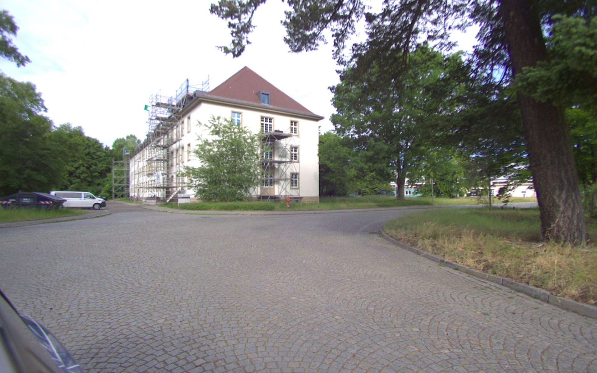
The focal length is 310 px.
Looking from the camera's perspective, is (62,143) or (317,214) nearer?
(317,214)

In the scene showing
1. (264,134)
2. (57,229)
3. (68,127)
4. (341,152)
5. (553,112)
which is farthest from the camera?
(68,127)

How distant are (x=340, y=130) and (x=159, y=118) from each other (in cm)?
2691

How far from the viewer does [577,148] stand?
599 cm

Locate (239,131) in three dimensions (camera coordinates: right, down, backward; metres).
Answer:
(-5.58, -5.34, -31.61)

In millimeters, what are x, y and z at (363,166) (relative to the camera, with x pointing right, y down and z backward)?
(6761, -1797, -30349)

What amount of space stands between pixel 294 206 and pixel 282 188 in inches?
488

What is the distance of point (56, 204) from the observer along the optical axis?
2243cm

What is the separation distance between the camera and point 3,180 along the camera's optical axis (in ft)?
142

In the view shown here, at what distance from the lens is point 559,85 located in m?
5.02

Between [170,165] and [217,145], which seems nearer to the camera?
[217,145]

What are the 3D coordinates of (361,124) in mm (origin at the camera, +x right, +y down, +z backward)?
(7139, -6294, -32925)

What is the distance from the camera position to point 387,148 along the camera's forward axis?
1231 inches

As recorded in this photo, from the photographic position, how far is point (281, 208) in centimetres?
2712

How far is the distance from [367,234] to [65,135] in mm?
59949

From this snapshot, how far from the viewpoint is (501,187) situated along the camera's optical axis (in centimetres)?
2273

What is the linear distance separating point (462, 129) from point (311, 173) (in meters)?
35.7

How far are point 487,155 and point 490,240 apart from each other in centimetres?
1994

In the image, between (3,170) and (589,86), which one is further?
(3,170)

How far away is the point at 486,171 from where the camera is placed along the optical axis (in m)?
20.8

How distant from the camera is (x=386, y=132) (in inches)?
1474

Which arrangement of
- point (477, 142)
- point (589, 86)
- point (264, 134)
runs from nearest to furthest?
point (589, 86) < point (477, 142) < point (264, 134)

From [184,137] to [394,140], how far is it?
1034 inches
